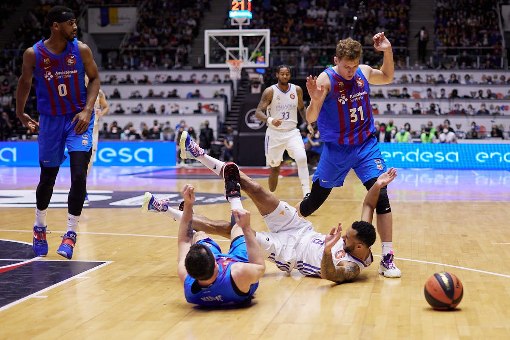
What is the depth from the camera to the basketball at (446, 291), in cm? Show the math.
Edges: (423, 291), (463, 291)
Physical span across the view ≈ 27.4 cm
Span in the image = 463 - 423 = 40 px
Focal length ≈ 580 px
Depth = focal length × physical span / span in the image = 580 × 27.4 / 40 = 397.3 cm
